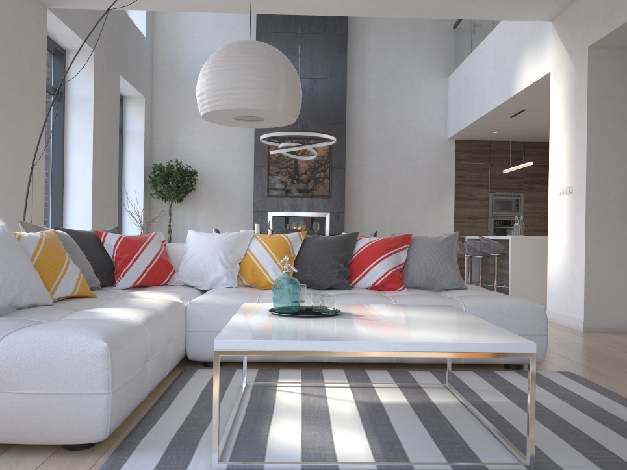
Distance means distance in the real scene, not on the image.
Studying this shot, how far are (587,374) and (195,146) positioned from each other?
25.1 feet

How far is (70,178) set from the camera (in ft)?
22.8

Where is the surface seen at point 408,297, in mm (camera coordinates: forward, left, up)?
(3566, -588, -389)

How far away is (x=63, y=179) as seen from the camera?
6.95 metres

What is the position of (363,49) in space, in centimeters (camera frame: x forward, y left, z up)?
(981, -85, 317)

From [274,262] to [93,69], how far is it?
439 cm

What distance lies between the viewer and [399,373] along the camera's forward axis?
3.32 m

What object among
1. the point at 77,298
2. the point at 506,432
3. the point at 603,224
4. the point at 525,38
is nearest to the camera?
the point at 506,432

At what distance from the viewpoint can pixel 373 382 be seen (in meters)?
3.11

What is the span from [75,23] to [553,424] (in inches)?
245

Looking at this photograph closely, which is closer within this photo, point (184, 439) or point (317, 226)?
point (184, 439)

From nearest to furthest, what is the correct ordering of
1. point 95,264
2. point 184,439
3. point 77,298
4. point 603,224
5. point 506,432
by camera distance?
point 184,439 → point 506,432 → point 77,298 → point 95,264 → point 603,224

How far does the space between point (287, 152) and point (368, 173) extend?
2404 millimetres

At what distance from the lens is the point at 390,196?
981cm

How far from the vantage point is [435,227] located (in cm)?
983

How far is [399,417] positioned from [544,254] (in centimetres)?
493

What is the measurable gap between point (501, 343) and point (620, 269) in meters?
3.71

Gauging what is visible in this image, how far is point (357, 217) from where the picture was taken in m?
9.79

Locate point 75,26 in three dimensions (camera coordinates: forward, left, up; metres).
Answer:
(6.36, 2.62, 2.29)

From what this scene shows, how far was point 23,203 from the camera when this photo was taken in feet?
17.1

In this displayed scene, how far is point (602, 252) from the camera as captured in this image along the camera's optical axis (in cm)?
504

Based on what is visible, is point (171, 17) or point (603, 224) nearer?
point (603, 224)

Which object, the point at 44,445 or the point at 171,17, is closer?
the point at 44,445
